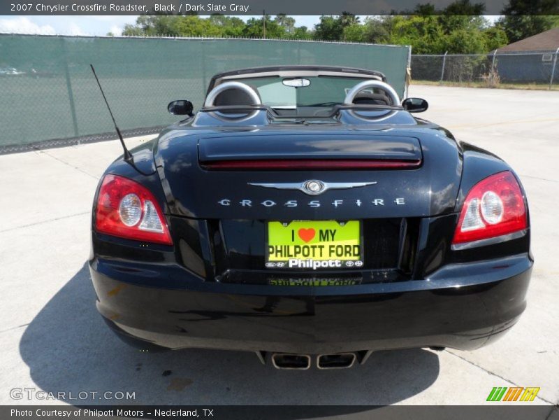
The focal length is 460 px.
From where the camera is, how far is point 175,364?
2410 millimetres

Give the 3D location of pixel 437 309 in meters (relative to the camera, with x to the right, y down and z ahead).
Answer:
(0.58, 0.37, 1.72)

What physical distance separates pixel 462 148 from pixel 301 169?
87 centimetres

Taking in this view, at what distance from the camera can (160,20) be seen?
75.7m

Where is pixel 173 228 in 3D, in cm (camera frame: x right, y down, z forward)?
(-41, 7, 178)

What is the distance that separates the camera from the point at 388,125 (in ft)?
7.41

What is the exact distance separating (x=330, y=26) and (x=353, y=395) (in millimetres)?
80138

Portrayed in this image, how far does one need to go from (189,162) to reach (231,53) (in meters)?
9.83

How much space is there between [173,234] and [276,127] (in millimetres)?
738

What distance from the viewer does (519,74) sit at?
35906 mm

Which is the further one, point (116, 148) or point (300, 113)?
point (116, 148)

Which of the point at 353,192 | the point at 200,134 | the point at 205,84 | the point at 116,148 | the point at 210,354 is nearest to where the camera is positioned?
the point at 353,192

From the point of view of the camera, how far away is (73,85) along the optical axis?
891 centimetres

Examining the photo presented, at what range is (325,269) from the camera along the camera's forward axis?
5.70ft

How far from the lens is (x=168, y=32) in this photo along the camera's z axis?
236 ft

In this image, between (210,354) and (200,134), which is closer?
(200,134)

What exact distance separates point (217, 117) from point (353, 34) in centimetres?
7342

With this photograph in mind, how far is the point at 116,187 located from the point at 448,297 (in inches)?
54.4

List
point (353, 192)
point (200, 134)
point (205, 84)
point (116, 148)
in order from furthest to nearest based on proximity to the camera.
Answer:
point (205, 84)
point (116, 148)
point (200, 134)
point (353, 192)

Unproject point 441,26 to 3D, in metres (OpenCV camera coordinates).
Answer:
(17.67, -19.96, 50.78)

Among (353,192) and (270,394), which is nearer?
(353,192)

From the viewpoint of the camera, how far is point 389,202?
5.57ft

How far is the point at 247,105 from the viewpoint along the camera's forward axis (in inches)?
118
